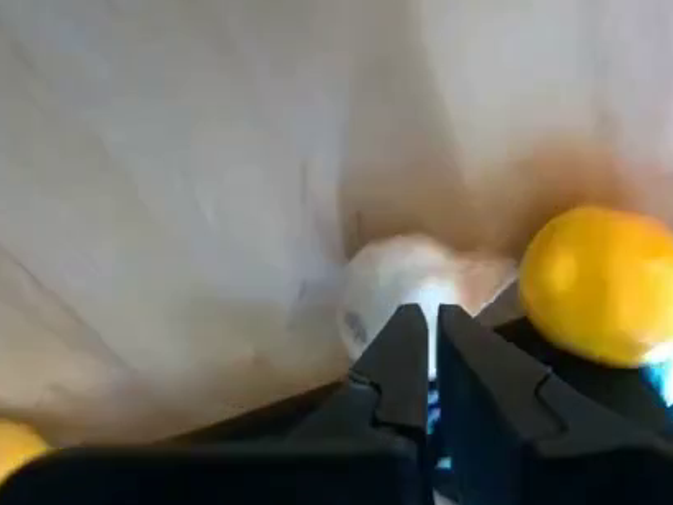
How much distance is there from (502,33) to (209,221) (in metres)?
0.10

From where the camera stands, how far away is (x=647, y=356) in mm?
161

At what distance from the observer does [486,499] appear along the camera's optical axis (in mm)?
76

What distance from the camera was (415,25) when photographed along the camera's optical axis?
13.6 cm

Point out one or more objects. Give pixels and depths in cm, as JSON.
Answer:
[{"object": "lemon", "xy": [617, 283], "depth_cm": 15.0}]

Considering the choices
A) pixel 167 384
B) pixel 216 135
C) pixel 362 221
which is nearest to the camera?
pixel 216 135

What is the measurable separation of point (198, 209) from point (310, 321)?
0.06 metres

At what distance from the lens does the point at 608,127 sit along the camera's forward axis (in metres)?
0.16

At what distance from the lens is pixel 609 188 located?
0.17 m

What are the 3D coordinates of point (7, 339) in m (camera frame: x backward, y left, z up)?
(-0.191, 0.112, -0.030)

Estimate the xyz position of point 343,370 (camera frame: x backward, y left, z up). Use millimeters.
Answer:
(-217, -3, -47)

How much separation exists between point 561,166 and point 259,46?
0.324 ft

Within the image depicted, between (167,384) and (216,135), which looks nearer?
(216,135)

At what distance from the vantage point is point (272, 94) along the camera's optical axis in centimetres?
14.5

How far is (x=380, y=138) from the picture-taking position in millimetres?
155

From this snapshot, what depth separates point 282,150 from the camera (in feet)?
0.51

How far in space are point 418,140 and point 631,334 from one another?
8.5cm

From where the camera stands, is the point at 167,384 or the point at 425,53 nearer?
the point at 425,53
